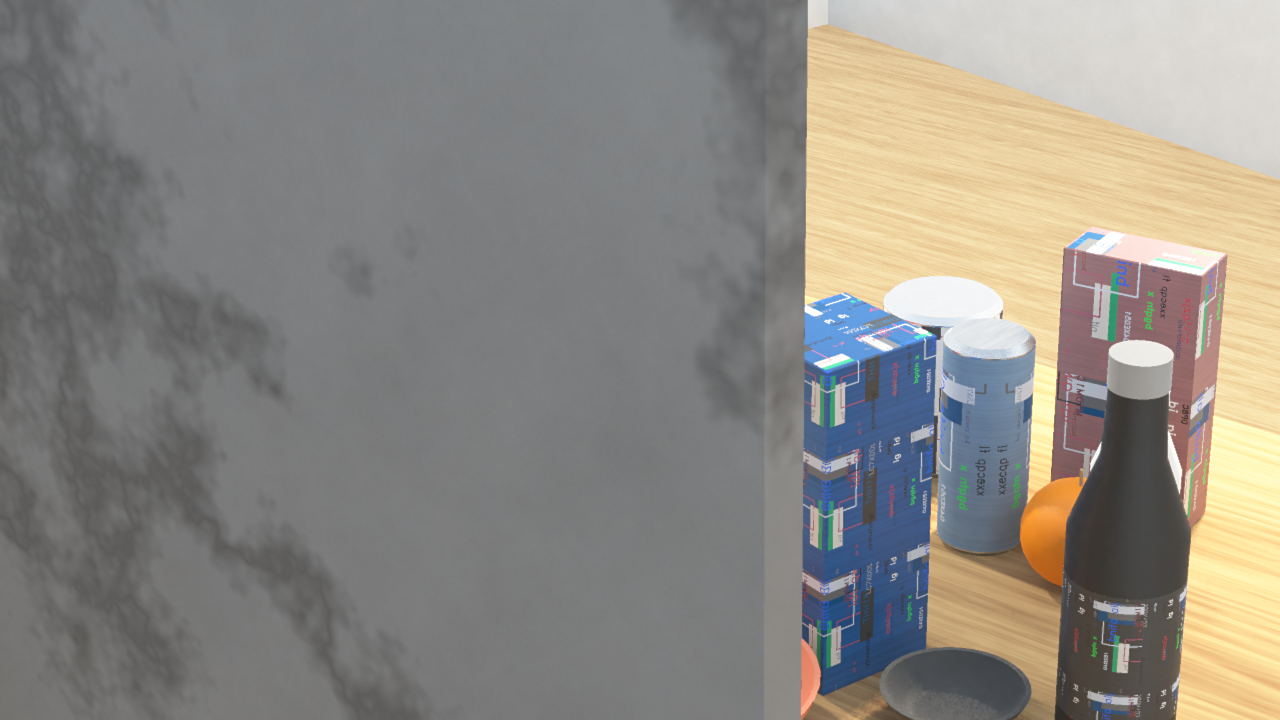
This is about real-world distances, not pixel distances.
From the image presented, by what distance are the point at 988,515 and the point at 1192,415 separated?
0.13 metres

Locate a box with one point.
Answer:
(1146, 307)

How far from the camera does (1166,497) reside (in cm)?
117.5

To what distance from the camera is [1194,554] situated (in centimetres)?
145.6

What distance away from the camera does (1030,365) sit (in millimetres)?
1415

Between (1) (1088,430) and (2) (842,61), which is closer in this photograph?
(1) (1088,430)

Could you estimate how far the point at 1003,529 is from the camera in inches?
57.03

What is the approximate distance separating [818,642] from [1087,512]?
191 millimetres

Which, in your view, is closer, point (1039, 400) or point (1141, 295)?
point (1141, 295)

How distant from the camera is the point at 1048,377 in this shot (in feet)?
5.53

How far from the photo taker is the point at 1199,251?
143.6 centimetres

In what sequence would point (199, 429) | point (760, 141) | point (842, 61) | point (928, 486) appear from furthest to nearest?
point (842, 61)
point (928, 486)
point (199, 429)
point (760, 141)

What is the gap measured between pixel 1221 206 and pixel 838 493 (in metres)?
2.95

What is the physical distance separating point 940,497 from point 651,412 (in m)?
0.71

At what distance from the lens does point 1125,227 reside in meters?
4.00

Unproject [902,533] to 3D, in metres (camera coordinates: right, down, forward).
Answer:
(0.140, 0.093, 1.316)

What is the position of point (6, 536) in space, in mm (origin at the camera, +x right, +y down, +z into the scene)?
(-273, 76, 1061)

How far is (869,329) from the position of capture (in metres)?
1.29
